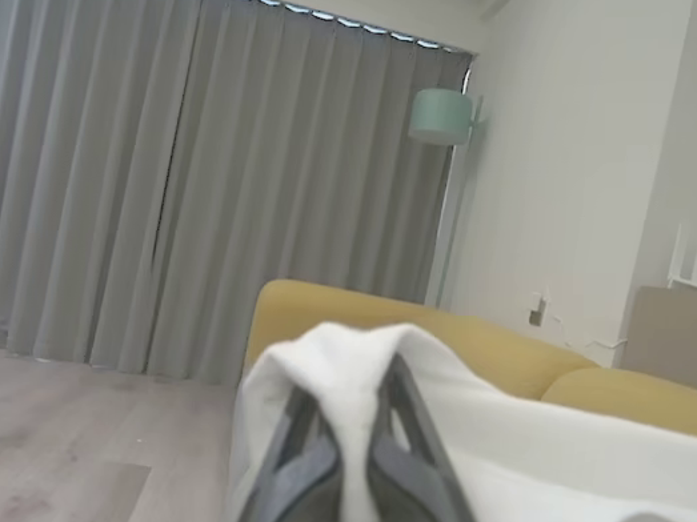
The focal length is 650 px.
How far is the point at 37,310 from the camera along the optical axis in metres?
3.37

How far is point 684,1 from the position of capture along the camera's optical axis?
1.82m

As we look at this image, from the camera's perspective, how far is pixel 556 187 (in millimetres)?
2370

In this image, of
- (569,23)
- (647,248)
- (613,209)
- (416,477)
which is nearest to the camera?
(416,477)

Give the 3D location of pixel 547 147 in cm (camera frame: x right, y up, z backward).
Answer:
(75.6, 43.1, -252.0)

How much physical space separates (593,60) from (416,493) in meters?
2.48

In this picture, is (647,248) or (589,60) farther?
(589,60)

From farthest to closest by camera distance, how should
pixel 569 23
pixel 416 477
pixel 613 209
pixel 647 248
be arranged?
pixel 569 23
pixel 613 209
pixel 647 248
pixel 416 477

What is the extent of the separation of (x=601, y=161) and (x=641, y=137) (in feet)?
0.68

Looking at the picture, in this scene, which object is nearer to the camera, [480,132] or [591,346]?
[591,346]

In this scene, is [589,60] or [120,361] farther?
[120,361]

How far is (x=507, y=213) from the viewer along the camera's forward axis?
9.036 feet

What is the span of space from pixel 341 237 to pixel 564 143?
1.52 metres

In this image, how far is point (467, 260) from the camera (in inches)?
123.68

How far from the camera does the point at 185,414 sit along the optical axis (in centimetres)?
284.1

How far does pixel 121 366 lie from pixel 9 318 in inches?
24.22

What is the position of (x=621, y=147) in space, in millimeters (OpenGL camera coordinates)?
(821, 341, -1984)

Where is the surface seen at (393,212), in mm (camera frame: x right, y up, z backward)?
(253, 267, -3681)

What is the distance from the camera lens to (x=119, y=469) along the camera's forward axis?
2042 mm

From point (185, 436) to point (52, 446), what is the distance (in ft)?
1.77

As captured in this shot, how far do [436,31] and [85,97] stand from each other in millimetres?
1904

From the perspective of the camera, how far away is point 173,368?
11.445 ft

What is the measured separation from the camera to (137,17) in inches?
136.44
